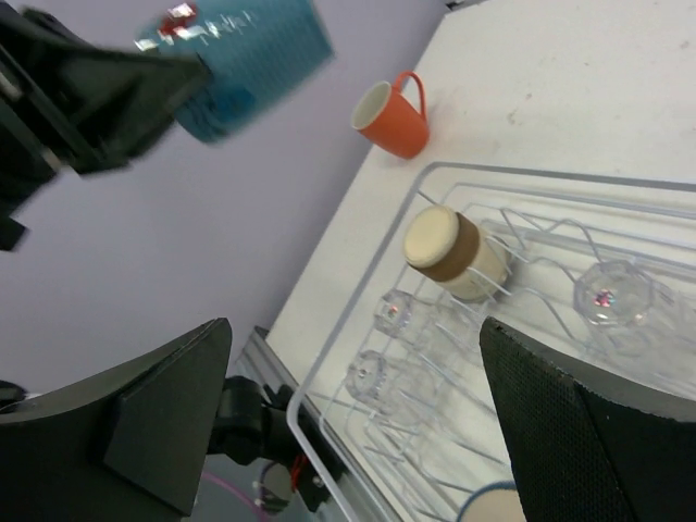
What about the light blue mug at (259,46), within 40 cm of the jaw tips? yes
